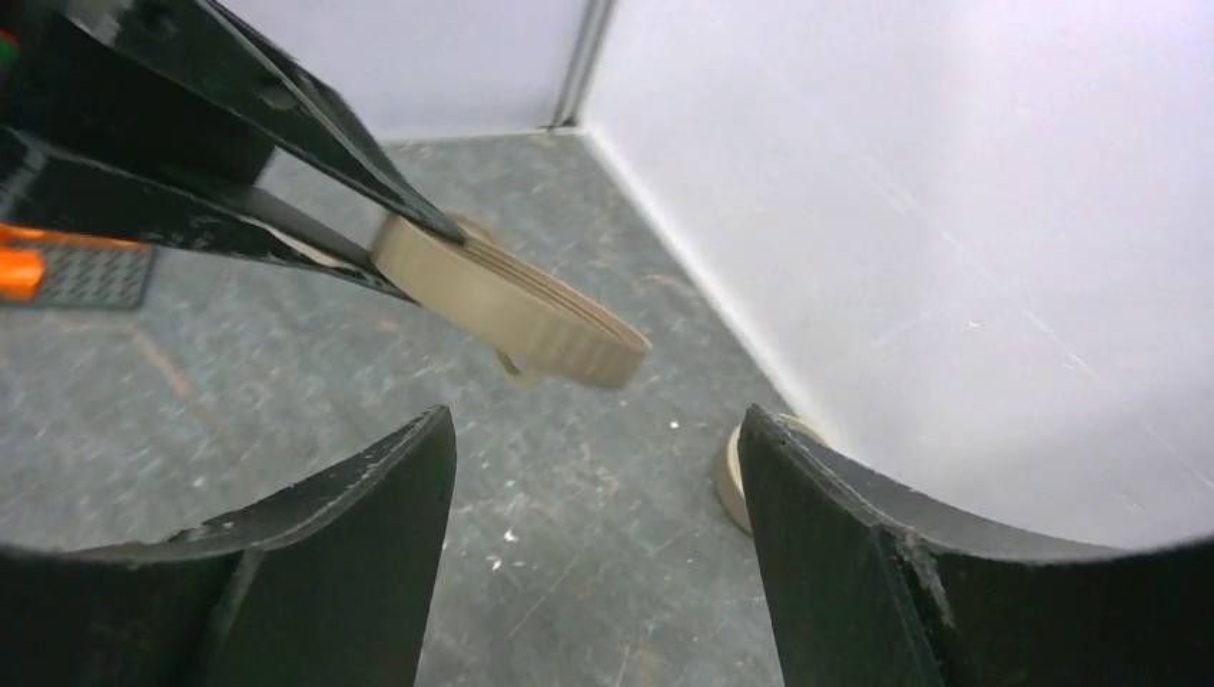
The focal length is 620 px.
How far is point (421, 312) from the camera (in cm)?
60.0
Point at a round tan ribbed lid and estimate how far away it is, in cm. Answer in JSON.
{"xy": [554, 335], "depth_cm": 19.7}
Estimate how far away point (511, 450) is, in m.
0.538
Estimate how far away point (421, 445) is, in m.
0.118
